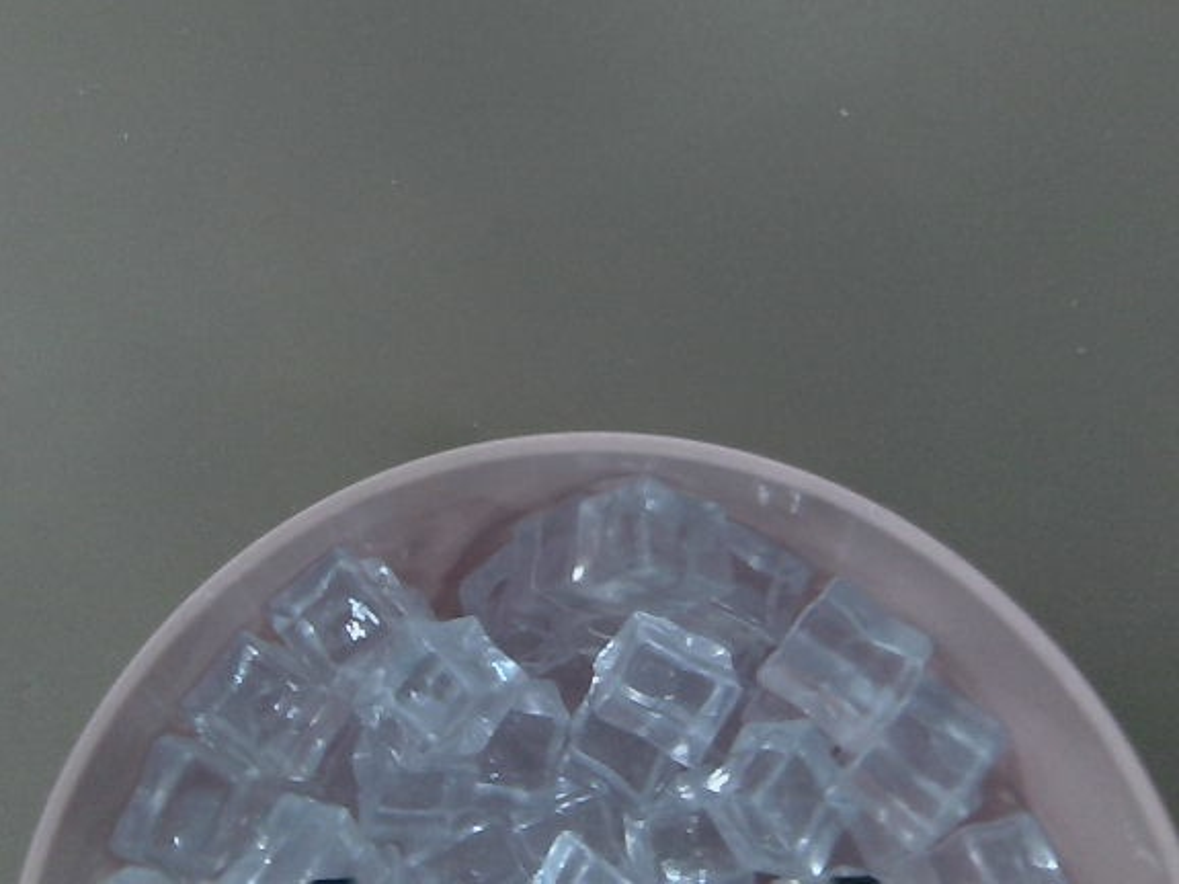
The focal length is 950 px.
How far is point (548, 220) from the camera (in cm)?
27.4
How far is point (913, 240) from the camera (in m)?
0.271
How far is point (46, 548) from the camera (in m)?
0.266
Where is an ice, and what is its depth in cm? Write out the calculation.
Pixel: (847, 663)
Opposite edges: (793, 624), (898, 702)
Apparent size = √((898 - 793)² + (702 - 624)²) = 131 px
True size ≈ 2.6 cm
Distance = focal length × true size / apparent size = 950 × 2.6 / 131 = 18.9 cm
